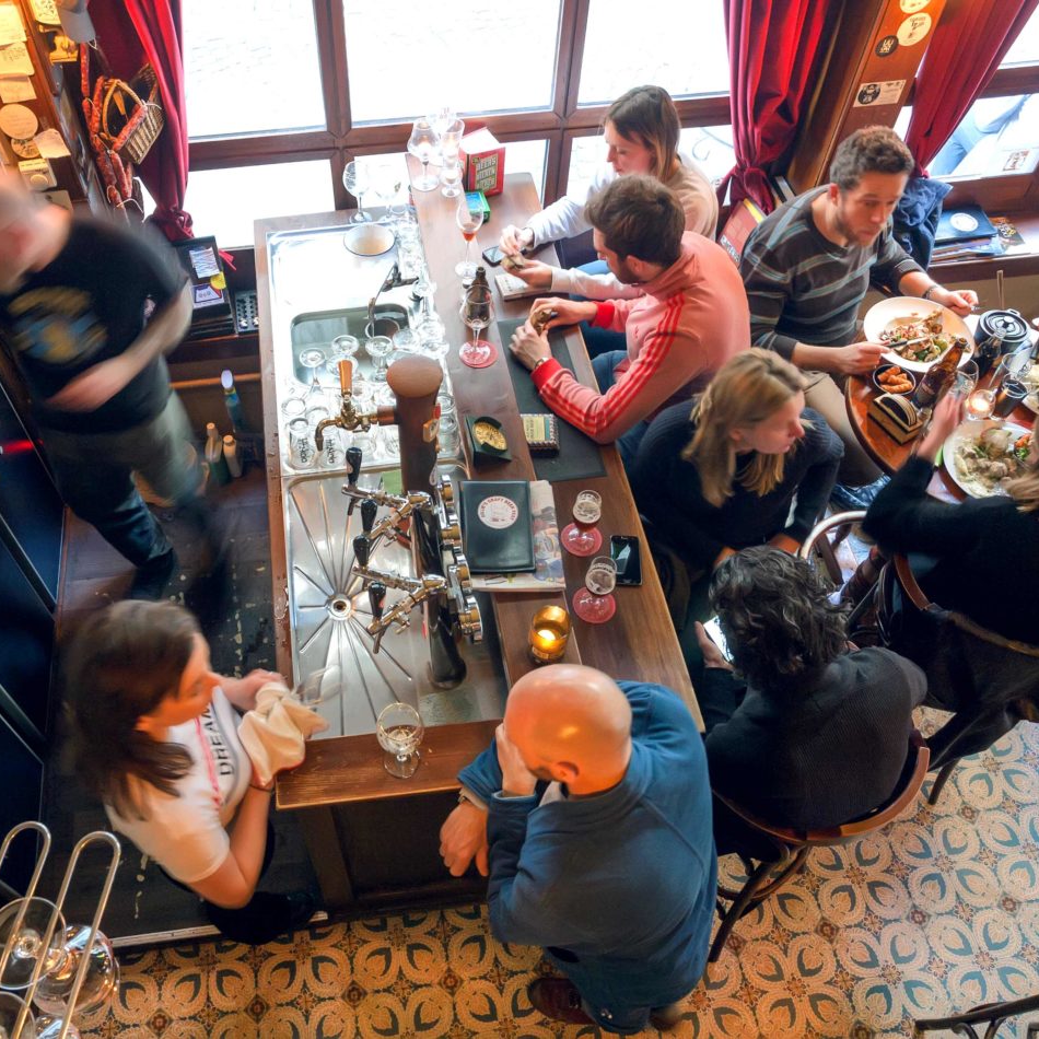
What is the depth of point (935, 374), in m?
3.115
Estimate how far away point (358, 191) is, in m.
3.385
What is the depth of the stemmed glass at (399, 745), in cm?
214.6
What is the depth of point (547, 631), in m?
2.270
